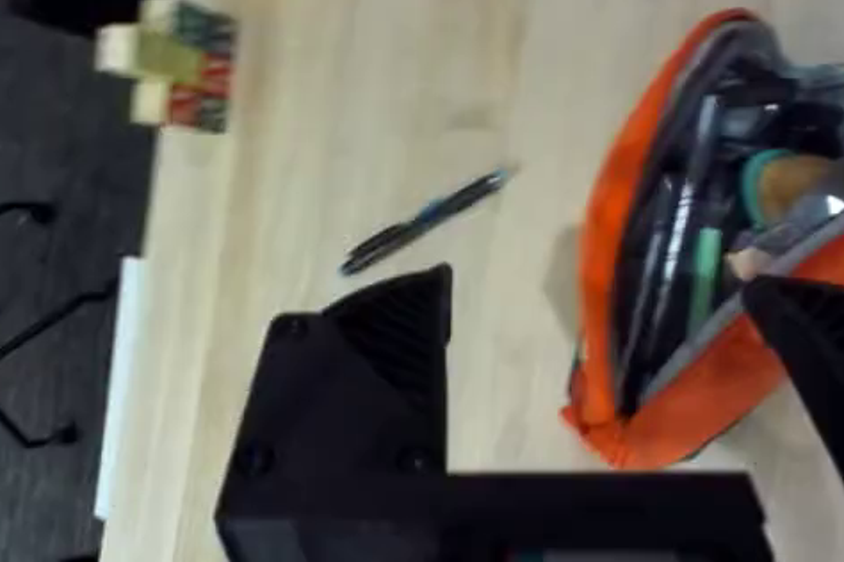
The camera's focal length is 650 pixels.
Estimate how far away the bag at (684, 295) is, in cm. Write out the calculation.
Physical size ≈ 20.5 cm
Opposite edges: (587, 442), (839, 65)
Size in the image = √((839 − 587)² + (442 − 65)²) = 453 px
Depth = focal length × physical size / size in the image = 650 × 20.5 / 453 = 29.4 cm
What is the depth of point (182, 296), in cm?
52.6
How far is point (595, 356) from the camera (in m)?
0.284
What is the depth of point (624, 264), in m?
0.308
